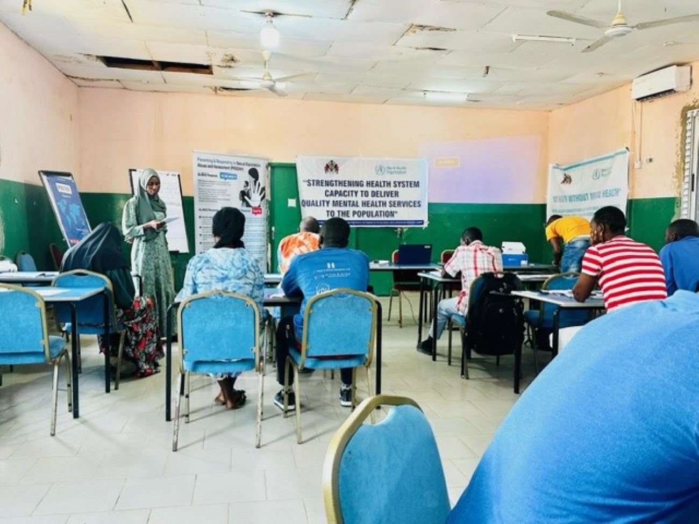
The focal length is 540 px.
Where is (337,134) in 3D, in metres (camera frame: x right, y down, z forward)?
(-0.18, -1.91, 8.09)

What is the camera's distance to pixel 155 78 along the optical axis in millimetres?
6820

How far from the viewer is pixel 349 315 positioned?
300 centimetres

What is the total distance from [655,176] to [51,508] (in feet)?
22.0

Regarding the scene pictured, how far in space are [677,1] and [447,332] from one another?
3.69 m

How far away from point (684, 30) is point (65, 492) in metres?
5.94

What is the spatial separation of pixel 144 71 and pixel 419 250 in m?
3.93

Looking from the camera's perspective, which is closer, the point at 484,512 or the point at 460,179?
the point at 484,512

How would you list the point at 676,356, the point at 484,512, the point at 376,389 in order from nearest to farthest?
the point at 676,356 → the point at 484,512 → the point at 376,389

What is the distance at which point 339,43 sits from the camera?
552 centimetres

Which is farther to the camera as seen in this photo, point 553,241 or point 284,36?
point 553,241

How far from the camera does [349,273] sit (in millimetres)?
3289

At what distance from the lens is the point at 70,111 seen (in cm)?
696

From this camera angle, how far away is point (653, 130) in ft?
21.0

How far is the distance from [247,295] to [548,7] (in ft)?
11.7

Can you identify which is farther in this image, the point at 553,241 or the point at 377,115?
the point at 377,115

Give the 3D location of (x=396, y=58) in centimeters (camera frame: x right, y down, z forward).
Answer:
(52, -226, 604)

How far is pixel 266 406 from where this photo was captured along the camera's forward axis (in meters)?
3.58

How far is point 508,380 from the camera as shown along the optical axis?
14.0ft

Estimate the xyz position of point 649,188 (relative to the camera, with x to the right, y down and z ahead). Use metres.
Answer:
(3.60, -0.88, 6.50)

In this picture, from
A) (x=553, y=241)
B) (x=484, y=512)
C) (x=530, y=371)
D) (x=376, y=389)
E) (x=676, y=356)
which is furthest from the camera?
(x=553, y=241)

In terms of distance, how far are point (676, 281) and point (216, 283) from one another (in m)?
3.16

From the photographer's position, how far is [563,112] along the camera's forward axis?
8.32 meters
